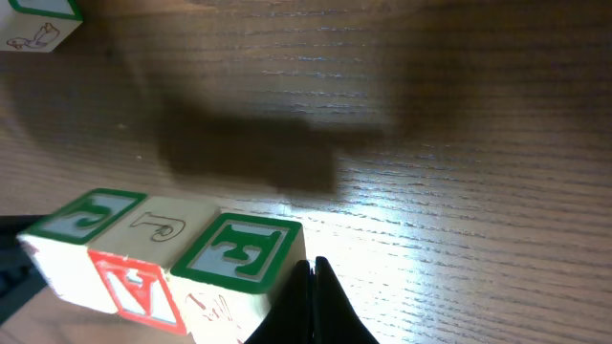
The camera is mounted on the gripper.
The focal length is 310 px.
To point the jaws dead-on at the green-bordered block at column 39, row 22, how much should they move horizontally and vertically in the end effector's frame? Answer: left: 0.114 metres, then up: 0.074 metres
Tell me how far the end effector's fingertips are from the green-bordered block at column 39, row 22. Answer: 0.155 metres
